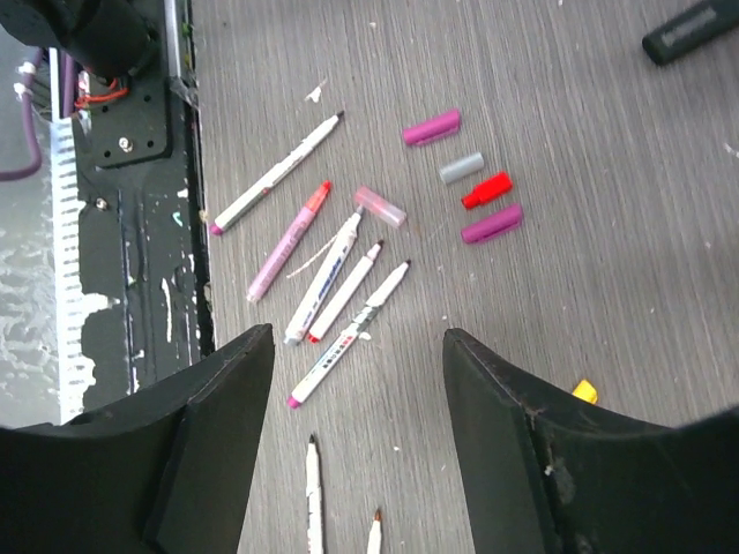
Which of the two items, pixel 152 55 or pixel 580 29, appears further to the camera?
pixel 152 55

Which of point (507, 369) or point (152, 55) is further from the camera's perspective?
point (152, 55)

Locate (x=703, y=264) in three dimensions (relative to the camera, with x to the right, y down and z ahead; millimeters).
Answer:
(216, -11, 284)

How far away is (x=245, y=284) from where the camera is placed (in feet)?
1.127

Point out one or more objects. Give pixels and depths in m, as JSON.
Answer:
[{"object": "black base rail", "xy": [126, 126], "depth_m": 0.370}]

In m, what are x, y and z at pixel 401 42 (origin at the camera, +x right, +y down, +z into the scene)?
(0.029, -0.182, 0.341)

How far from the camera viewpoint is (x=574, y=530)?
0.064 m

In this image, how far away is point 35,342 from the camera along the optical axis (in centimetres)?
37.1

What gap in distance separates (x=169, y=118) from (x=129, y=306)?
15.6cm

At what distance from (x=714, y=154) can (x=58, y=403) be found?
51.0 cm

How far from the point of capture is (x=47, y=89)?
1.323 ft

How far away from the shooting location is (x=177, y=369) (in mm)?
346

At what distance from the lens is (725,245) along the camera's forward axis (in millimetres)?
283

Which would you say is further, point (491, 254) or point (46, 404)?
point (46, 404)

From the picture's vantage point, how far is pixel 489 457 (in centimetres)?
9.7

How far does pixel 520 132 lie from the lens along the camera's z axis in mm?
316

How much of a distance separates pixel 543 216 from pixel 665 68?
129mm

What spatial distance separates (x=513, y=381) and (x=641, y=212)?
0.259m
